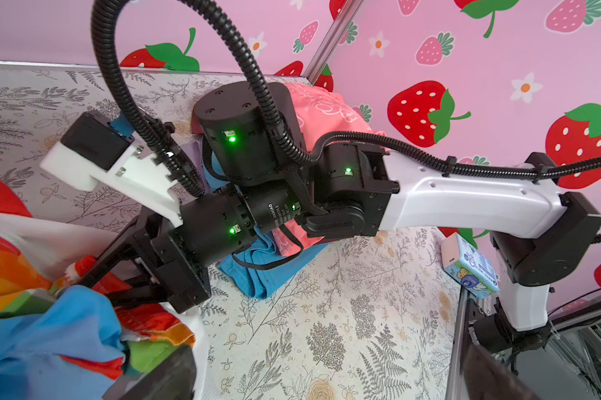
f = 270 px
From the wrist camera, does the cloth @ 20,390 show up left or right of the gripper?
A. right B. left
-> B
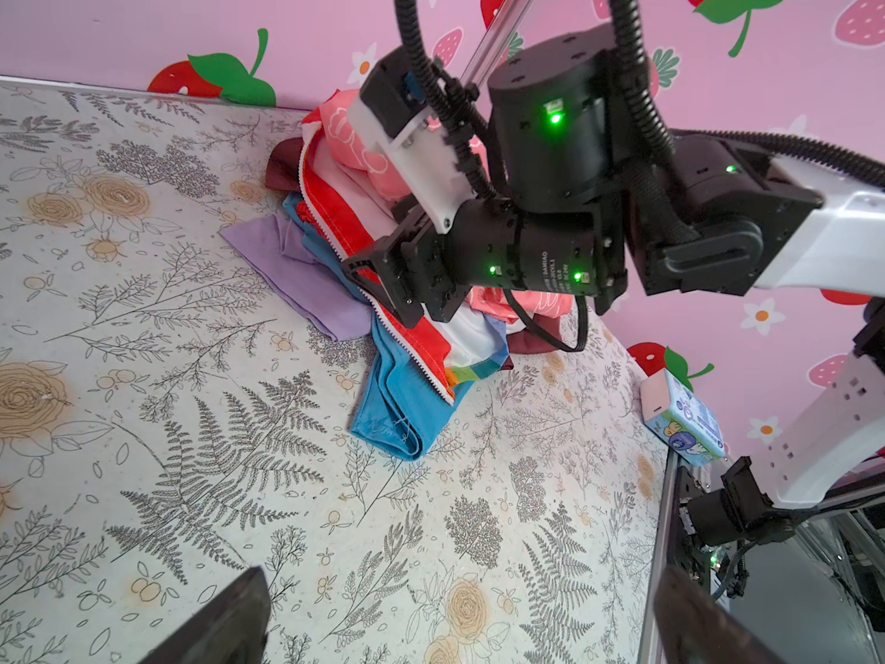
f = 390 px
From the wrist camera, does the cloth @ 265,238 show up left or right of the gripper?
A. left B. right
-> A
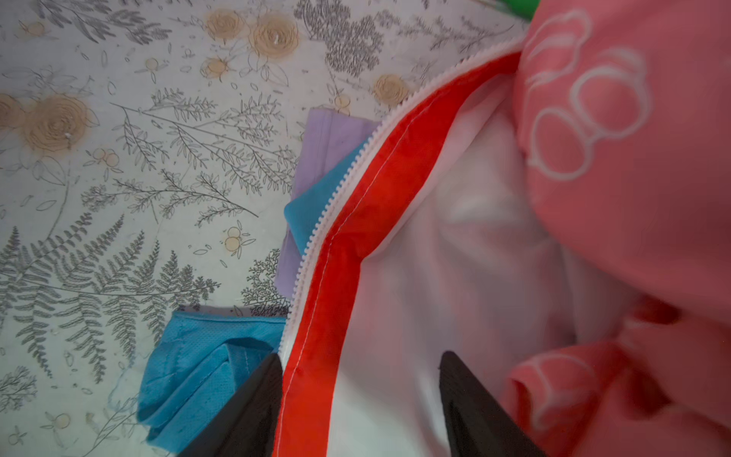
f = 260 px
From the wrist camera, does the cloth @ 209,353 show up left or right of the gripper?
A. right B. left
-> B
